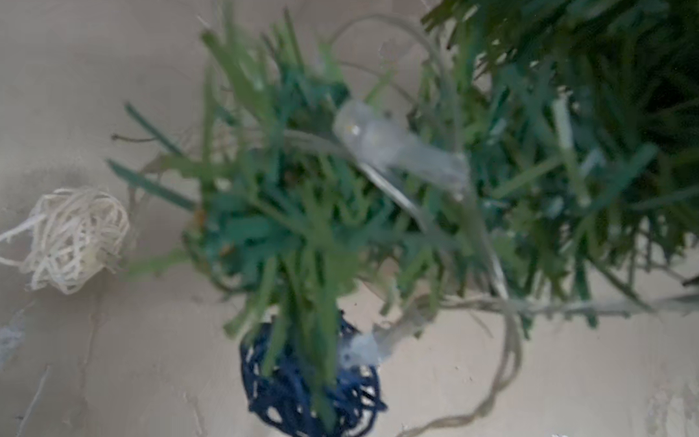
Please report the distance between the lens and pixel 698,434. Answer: 331 mm
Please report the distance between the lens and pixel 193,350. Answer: 165 mm
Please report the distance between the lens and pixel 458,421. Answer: 223 mm
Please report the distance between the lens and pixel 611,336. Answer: 311 mm
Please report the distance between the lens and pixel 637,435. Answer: 295 mm
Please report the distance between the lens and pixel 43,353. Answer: 138 mm
